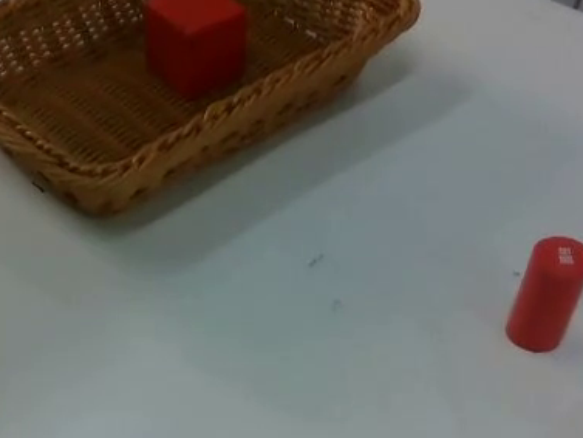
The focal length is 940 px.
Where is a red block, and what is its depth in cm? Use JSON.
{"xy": [194, 23], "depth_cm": 60.2}
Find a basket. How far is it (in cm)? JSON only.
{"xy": [47, 67], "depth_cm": 65.6}
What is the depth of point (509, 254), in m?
0.558
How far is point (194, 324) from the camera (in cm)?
52.7
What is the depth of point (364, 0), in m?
0.653
